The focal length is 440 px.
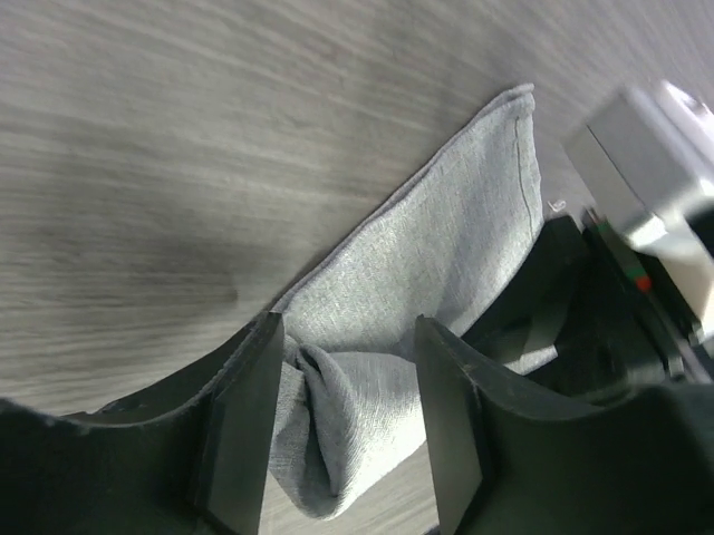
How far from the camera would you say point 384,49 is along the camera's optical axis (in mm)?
174

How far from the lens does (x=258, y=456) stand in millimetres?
108

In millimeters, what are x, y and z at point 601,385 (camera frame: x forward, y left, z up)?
(152, -85, -40)

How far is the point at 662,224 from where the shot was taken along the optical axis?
0.107 meters

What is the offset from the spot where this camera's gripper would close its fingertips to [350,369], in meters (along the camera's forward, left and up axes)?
(0.026, 0.000, -0.022)

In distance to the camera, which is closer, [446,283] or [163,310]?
[163,310]

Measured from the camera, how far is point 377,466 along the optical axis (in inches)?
6.66

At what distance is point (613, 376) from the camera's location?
0.479 feet

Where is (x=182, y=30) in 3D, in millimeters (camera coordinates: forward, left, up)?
(124, 50, 68)

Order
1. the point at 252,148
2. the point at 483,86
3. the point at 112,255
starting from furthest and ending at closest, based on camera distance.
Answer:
the point at 483,86 → the point at 252,148 → the point at 112,255

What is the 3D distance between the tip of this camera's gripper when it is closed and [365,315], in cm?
5.8

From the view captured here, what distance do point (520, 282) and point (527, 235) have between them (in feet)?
0.374

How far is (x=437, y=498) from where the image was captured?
10.7 centimetres

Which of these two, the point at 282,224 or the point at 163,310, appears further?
the point at 282,224

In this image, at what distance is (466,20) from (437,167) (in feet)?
0.223

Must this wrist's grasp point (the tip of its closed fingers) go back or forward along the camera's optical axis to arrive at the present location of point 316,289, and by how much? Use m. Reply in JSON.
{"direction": "forward", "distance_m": 0.032}

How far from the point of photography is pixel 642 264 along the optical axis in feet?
0.501

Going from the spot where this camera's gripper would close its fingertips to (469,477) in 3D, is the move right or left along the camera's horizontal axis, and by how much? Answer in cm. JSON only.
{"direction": "right", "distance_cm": 2.3}

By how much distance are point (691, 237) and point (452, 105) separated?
0.131m

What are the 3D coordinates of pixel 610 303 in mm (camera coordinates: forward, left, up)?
(155, -90, -12)

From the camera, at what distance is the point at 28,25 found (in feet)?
0.334

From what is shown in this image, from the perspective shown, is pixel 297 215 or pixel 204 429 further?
pixel 297 215

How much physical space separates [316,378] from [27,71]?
128 millimetres

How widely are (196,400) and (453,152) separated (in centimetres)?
18.2

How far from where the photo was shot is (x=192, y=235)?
0.141 metres

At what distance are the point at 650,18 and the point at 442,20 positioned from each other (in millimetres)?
261

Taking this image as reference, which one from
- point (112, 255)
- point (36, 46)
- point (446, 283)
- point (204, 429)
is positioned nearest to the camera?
point (204, 429)
